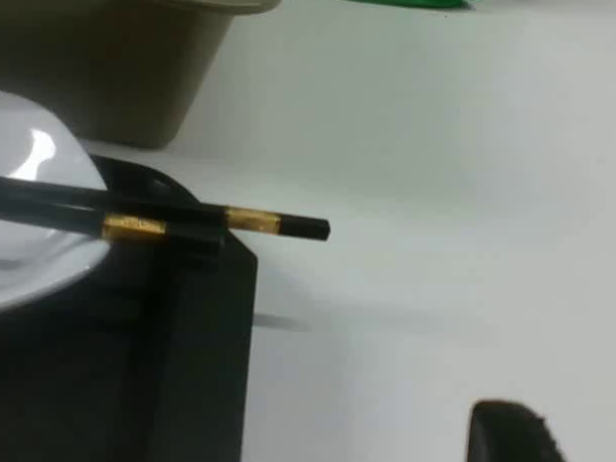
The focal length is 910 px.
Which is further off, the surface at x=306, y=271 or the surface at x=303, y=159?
I'd go with the surface at x=303, y=159.
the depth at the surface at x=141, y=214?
Roughly 0.315 m from the viewpoint.
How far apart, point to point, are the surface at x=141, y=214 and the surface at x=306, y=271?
Roughly 0.084 m.
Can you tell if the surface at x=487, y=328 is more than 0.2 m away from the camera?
Yep.
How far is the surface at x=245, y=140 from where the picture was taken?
Somewhere near 0.443 m.
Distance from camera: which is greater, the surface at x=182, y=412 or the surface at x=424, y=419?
The surface at x=424, y=419 sits farther back.
